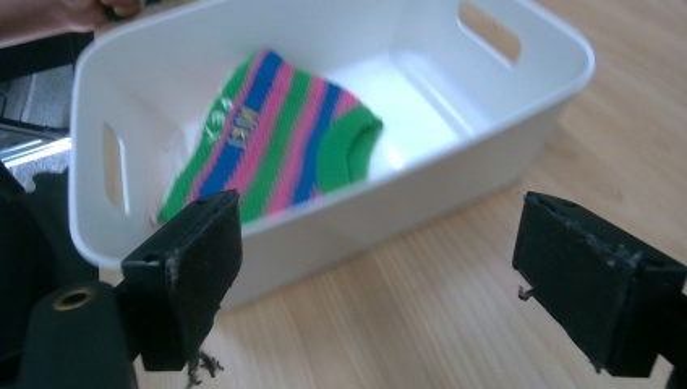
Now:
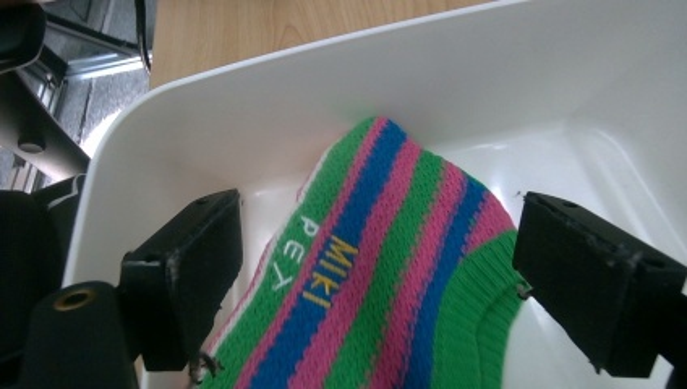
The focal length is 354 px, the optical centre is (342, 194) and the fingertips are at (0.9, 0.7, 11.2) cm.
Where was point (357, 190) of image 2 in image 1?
[255, 85]
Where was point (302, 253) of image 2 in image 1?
[223, 118]
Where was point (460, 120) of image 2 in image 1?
[320, 54]
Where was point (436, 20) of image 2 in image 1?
out of view
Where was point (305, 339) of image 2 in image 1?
[232, 164]
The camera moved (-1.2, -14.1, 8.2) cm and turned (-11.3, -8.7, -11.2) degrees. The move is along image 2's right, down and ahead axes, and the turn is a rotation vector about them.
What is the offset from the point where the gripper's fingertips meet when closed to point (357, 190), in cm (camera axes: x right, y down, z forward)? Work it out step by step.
In image 1: (255, 85)
Lens distortion: small
Corrected for the turn = (255, 85) rotated by (11.3, 8.7, 11.2) degrees = (336, -5)
Shift in y = -5 - 190 = -195 px
Pixels from centre = -5 - 194 = -199 px
Depth = (focal length × move down - pixels from centre × move ahead) / shift = (354 × (-14.1) - (-199) × 8.2) / (-195) = (-4991.4 - (-1631.8)) / (-195) = -3359.6 / (-195) = 17.2 cm
Right of the camera = (x - centre x) × depth / focal length = (357 - 342) × 17.2 / 354 = 0.7 cm
Down from the camera = (y - centre y) × depth / focal length = (190 - 194) × 17.2 / 354 = -0.2 cm
Offset = (right, down, depth) - fingertips = (0.7, -0.2, 17.2) - (0.9, 0.7, 11.2) = (-0.2, -0.9, 6.0) cm
Between the fingers? no
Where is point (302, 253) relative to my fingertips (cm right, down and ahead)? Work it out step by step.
In image 1: (223, 118)
Lens distortion: small
Corrected for the turn = (223, 118) rotated by (11.3, 8.7, 11.2) degrees = (298, 28)
Shift in y = 28 - 253 = -225 px
Pixels from centre = 28 - 194 = -166 px
Depth = (focal length × move down - pixels from centre × move ahead) / shift = (354 × (-14.1) - (-166) × 8.2) / (-225) = (-4991.4 - (-1361.2)) / (-225) = -3630.2 / (-225) = 16.1 cm
Right of the camera = (x - centre x) × depth / focal length = (302 - 342) × 16.1 / 354 = -1.8 cm
Down from the camera = (y - centre y) × depth / focal length = (253 - 194) × 16.1 / 354 = 2.7 cm
Offset = (right, down, depth) - fingertips = (-1.8, 2.7, 16.1) - (0.9, 0.7, 11.2) = (-2.7, 2.0, 4.9) cm
Between the fingers? no
